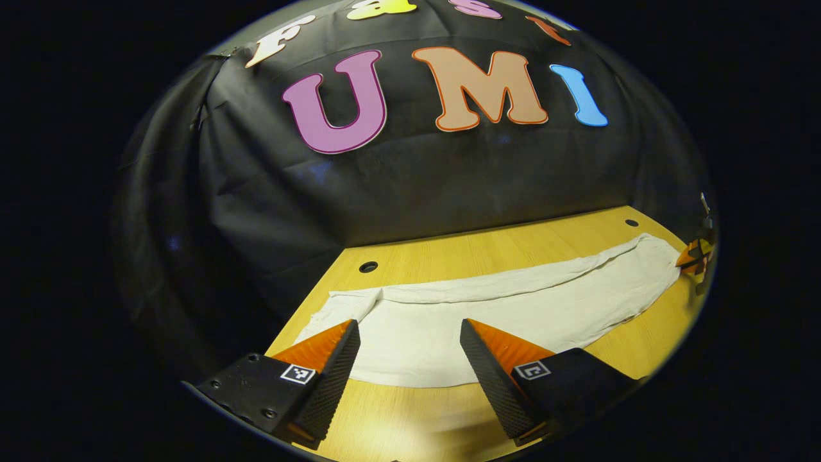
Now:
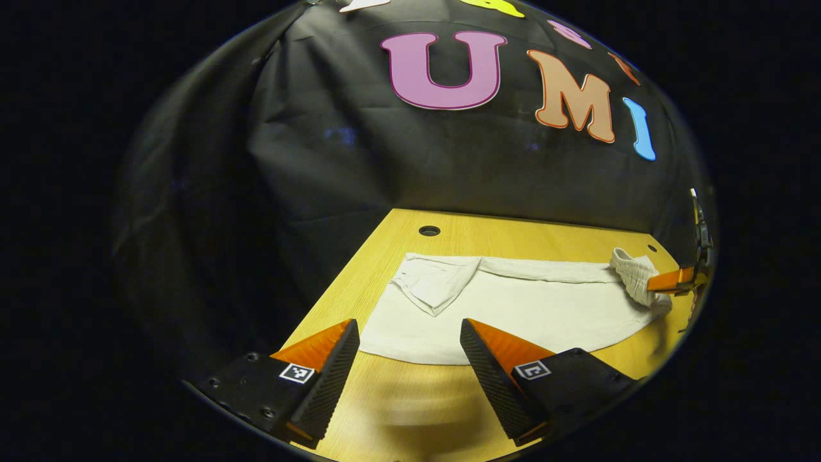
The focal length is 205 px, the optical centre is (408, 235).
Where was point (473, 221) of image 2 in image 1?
[414, 247]
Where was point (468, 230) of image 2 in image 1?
[406, 258]
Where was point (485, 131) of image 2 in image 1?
[392, 159]
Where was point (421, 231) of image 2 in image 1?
[361, 268]
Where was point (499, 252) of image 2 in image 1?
[432, 277]
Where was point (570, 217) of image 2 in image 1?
[522, 216]
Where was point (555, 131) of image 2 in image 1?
[468, 132]
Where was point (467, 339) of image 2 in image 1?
on the gripper
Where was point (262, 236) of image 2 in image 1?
[246, 290]
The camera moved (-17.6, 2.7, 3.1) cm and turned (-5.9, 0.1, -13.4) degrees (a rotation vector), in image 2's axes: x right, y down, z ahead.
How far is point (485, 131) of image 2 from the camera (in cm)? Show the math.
In image 1: (392, 159)
Lens distortion: too large to triangulate
Depth by eye ≈ 42.6 cm
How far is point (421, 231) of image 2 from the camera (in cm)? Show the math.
In image 1: (361, 268)
Lens distortion: small
Corrected for the turn = (361, 268) rotated by (5.9, -0.1, 13.4) degrees = (357, 235)
Parallax in x = 357 − 421 = -64 px
Pixels from centre = 357 − 408 = -51 px
Depth = (focal length × move right − pixels from centre × move ahead) ÷ parallax = (205 × (-17.6) − (-51) × 3.1) ÷ (-64) = (-3608 − (-158.1)) ÷ (-64) = -3449.9 ÷ (-64) = 53.9 cm
